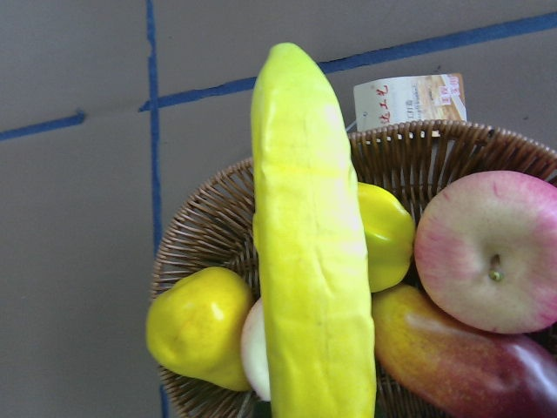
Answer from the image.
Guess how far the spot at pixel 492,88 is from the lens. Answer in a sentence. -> From where the picture was taken, the spot at pixel 492,88 is about 268 millimeters away.
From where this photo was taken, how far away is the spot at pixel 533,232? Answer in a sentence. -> The distance from the camera to the spot at pixel 533,232 is 183 millimeters.
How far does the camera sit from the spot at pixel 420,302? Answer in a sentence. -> The distance between the camera and the spot at pixel 420,302 comes out to 229 millimeters.
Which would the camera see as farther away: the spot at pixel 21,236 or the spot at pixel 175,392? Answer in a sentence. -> Comparing the spot at pixel 21,236 with the spot at pixel 175,392, the object at greater depth is the spot at pixel 21,236.
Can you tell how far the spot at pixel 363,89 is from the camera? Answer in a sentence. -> Measured from the camera, the spot at pixel 363,89 is 282 millimeters away.
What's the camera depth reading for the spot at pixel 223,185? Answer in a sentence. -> From the look of it, the spot at pixel 223,185 is 293 millimeters from the camera.
